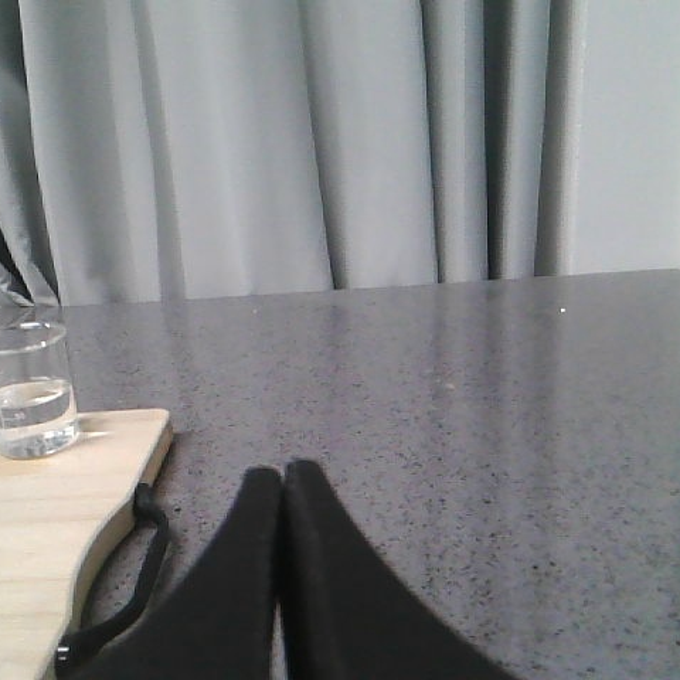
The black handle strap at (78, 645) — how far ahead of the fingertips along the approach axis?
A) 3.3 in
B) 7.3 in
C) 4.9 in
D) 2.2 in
A)

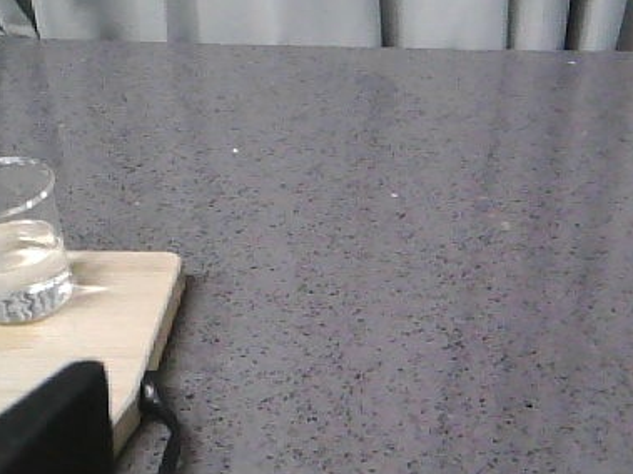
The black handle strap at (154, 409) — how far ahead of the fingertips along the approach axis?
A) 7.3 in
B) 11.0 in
A)

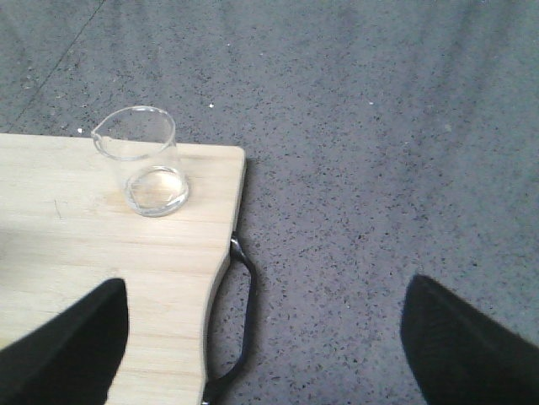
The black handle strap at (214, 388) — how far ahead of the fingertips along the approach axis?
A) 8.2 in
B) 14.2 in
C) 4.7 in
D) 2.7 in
D)

